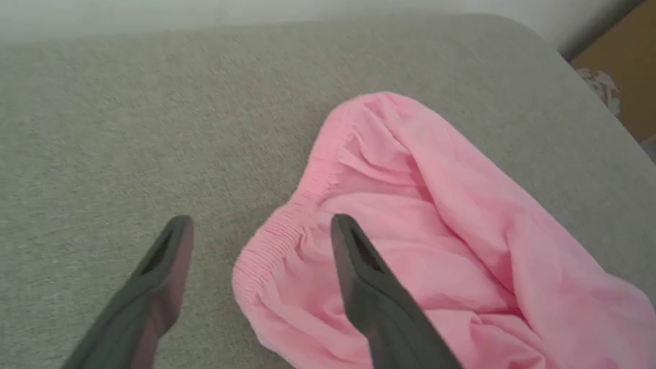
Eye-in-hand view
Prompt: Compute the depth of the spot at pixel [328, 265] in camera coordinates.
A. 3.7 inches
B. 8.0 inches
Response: B

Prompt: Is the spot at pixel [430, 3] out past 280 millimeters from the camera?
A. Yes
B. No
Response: A

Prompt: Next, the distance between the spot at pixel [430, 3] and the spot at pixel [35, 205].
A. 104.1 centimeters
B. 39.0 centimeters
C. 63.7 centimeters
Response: C

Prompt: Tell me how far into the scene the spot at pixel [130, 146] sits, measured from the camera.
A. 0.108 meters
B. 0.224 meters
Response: B

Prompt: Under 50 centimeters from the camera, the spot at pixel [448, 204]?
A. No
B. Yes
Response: B

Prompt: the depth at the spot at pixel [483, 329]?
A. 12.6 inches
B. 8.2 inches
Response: B

